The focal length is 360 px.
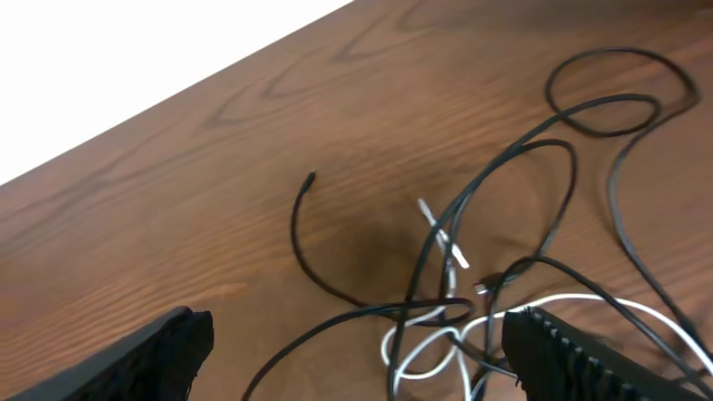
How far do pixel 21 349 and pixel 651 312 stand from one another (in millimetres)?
627

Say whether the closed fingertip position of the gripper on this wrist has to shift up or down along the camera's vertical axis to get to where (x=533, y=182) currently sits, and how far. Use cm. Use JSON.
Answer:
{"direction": "up", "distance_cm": 5.2}

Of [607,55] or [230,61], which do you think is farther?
[230,61]

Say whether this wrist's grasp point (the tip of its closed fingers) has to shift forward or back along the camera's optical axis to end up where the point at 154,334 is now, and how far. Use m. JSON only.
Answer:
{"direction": "back", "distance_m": 0.019}

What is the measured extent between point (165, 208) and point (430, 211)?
1.072ft

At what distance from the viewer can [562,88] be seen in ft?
1.251

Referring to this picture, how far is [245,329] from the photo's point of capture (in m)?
0.350

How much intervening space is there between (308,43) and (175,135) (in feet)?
0.758

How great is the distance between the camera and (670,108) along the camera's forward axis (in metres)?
0.341

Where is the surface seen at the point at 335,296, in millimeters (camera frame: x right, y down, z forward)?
(-22, 90, 342)

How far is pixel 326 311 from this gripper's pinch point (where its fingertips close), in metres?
0.253

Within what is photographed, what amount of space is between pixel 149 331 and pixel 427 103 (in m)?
0.392

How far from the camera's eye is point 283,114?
473 mm

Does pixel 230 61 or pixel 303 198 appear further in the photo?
pixel 230 61

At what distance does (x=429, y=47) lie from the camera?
1.510 feet

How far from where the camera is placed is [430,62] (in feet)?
1.468

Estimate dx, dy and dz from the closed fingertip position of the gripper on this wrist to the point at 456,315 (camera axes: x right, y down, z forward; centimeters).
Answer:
(8.3, 6.3, 21.1)

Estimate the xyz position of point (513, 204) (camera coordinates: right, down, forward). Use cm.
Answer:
(14.4, 0.3, 33.8)

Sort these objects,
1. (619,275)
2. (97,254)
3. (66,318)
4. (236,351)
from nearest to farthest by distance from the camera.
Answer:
1. (619,275)
2. (236,351)
3. (66,318)
4. (97,254)

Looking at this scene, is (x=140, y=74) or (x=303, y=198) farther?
(x=140, y=74)

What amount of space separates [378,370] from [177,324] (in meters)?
0.252

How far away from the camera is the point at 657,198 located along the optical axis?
0.307 m

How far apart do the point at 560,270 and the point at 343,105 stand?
300 millimetres

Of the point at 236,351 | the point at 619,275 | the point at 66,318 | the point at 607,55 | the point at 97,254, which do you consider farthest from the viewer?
the point at 97,254

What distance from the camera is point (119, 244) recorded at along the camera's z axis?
0.444 m

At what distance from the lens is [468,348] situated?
293 mm

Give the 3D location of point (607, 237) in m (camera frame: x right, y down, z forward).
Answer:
(0.210, 0.031, 0.303)
